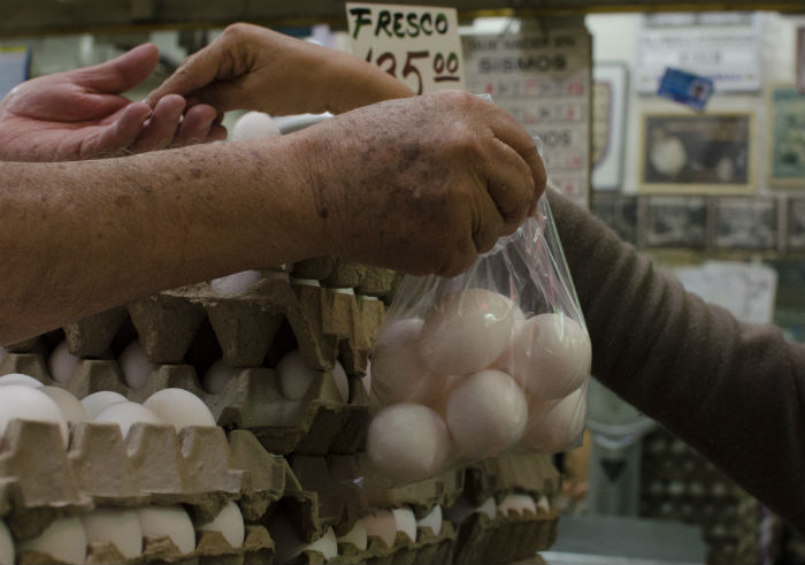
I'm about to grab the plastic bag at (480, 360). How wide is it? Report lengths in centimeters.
15.7
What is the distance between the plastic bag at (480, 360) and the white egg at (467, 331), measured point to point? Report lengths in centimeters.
1.8
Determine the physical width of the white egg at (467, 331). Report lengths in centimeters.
4.3
